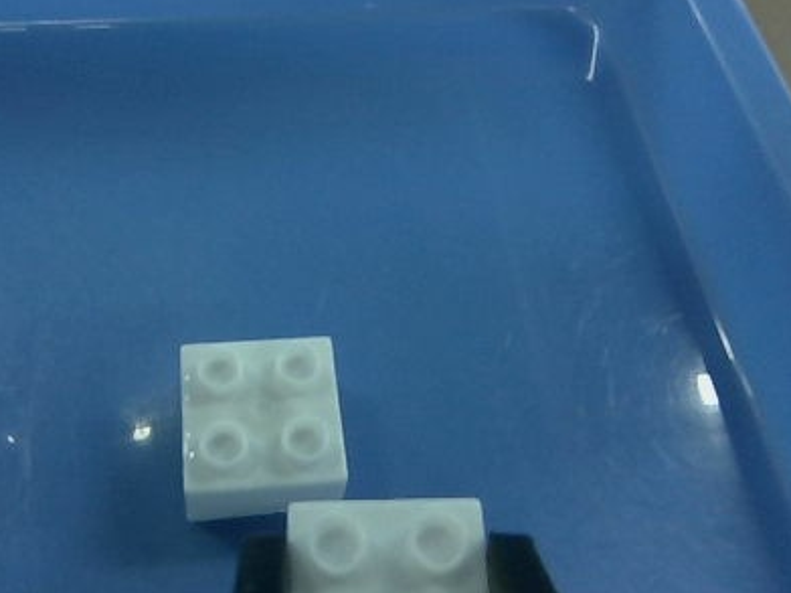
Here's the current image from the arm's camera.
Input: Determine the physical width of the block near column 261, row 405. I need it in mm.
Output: 31 millimetres
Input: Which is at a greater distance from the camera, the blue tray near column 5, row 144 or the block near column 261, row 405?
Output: the blue tray
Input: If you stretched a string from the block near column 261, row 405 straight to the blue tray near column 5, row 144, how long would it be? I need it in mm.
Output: 108 millimetres
